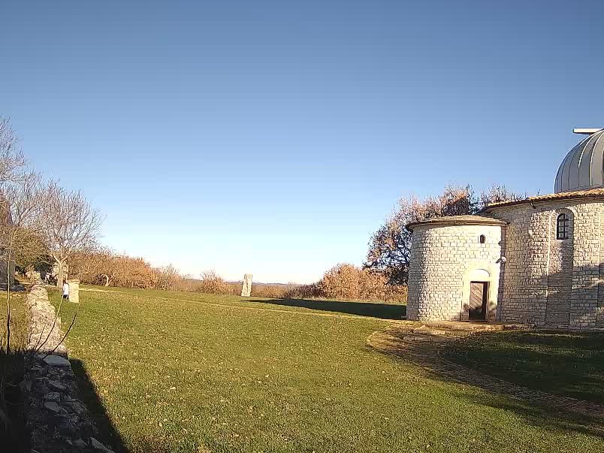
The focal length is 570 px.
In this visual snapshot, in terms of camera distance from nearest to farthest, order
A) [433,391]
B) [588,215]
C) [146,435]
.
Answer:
1. [146,435]
2. [433,391]
3. [588,215]

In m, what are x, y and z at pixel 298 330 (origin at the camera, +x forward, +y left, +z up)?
(19.73, 0.07, -3.55)

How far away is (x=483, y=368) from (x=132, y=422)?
914 cm

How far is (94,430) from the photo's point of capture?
23.7 feet

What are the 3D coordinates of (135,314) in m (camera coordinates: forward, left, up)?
(20.12, 5.53, -2.96)

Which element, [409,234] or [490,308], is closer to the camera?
[490,308]

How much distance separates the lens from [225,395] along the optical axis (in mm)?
9688

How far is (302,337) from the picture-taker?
17.9 m

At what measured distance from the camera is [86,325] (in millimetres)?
15910

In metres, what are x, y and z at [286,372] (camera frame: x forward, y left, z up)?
(12.18, 0.29, -3.07)

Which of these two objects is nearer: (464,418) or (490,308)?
(464,418)

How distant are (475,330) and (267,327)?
28.0 ft

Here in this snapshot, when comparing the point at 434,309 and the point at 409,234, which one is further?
the point at 409,234

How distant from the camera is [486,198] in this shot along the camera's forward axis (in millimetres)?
45249

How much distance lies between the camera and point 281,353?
1475 cm

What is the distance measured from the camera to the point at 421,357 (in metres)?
15.8

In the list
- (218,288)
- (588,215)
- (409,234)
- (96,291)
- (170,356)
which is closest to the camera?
(170,356)

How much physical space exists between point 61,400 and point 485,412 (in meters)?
6.34

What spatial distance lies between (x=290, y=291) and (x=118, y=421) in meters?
44.6

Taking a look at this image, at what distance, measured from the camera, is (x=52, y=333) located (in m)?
13.1

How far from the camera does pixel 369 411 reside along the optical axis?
902 cm

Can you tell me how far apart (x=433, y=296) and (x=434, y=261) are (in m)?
1.63

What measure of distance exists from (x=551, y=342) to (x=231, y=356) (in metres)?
11.1
